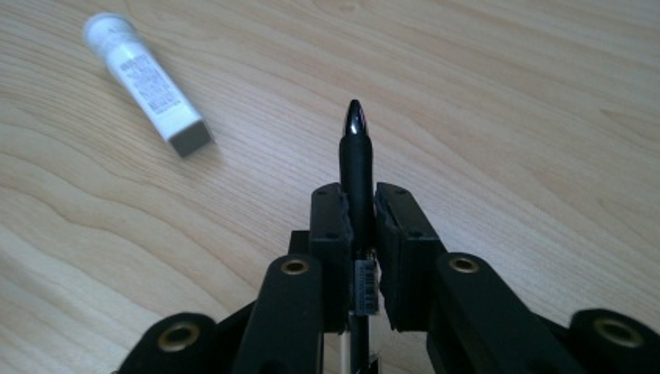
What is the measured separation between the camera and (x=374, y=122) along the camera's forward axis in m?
0.174

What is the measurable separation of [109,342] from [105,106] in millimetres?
120

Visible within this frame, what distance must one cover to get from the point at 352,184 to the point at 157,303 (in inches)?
3.81

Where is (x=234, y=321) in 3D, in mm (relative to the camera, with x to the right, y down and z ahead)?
(-18, 26, 64)

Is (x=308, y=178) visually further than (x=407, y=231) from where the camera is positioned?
Yes

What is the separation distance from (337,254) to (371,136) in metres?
0.106

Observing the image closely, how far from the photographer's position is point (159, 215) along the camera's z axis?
151 mm

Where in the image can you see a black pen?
(357, 156)

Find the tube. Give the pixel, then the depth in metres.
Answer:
[147, 83], 0.159 metres

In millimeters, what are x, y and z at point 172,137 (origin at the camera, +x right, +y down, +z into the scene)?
(-69, -21, 148)

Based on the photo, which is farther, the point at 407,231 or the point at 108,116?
the point at 108,116

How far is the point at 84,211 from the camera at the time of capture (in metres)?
0.152

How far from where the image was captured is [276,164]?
0.535 ft

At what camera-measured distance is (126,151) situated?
166 mm

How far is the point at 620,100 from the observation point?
0.589 ft

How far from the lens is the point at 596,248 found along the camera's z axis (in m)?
0.144

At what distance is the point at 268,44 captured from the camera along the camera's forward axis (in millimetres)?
200

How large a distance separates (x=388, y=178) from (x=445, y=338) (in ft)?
0.323
